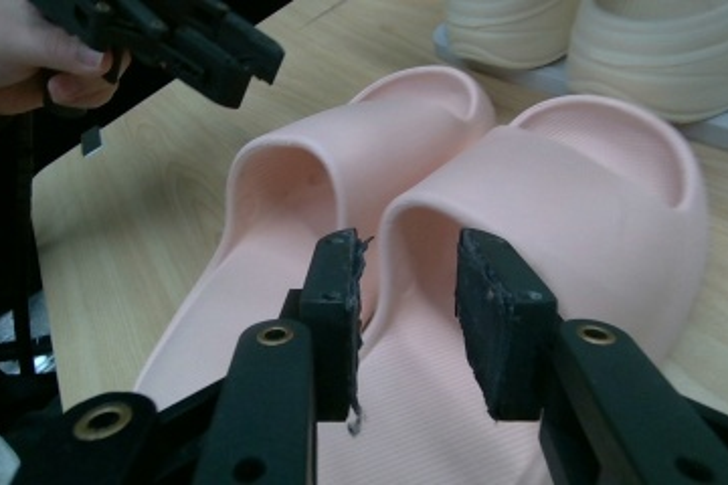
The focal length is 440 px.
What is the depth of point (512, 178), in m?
0.154
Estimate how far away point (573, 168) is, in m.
0.159
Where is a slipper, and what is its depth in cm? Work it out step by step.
Location: (292, 172)
Edges: (174, 316), (443, 67)
Apparent size = sqrt((443 - 174)^2 + (316 - 67)^2) = 367 px
True size ≈ 20.2 cm
Distance = focal length * true size / apparent size = 440 * 20.2 / 367 = 24.2 cm
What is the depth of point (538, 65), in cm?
27.0
